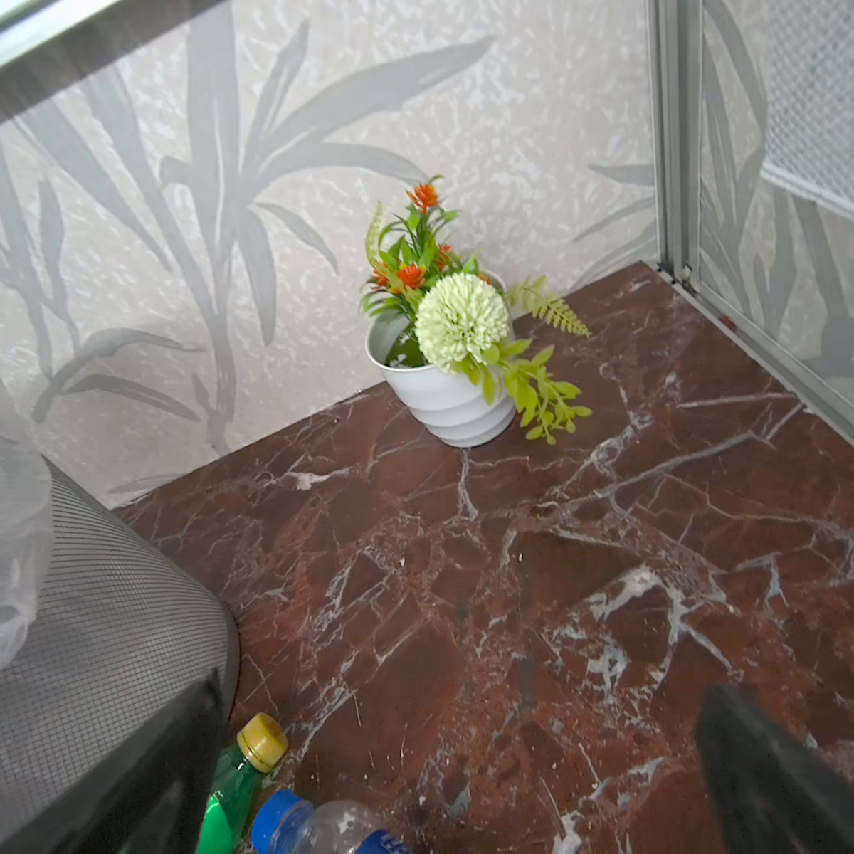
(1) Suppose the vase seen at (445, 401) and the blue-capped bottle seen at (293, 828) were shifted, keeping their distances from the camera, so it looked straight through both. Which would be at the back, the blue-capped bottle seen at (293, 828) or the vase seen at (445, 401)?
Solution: the vase
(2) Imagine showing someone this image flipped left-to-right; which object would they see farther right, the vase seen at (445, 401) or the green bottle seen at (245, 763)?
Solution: the green bottle
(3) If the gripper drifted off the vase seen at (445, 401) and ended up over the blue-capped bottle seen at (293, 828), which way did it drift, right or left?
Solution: left
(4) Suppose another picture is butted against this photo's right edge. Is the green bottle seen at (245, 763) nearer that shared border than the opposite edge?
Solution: no
